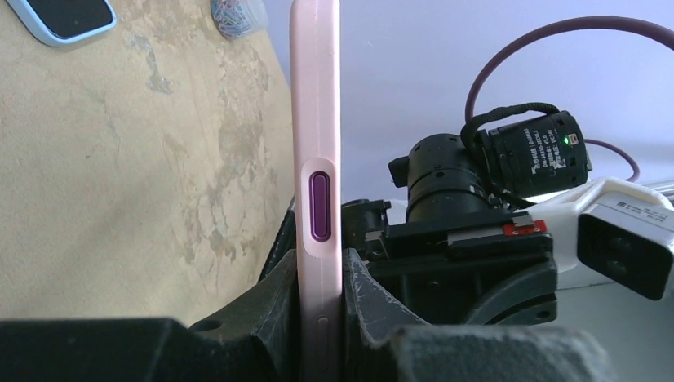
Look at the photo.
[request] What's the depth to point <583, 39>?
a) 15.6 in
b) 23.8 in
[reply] b
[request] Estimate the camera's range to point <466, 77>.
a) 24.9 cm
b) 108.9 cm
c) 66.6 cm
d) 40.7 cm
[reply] c
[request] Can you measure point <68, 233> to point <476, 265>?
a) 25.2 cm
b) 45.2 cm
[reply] a
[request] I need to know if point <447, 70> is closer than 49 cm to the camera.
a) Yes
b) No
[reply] b
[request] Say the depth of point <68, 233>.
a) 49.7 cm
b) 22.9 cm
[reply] b
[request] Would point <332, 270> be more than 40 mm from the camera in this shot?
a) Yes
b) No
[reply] a
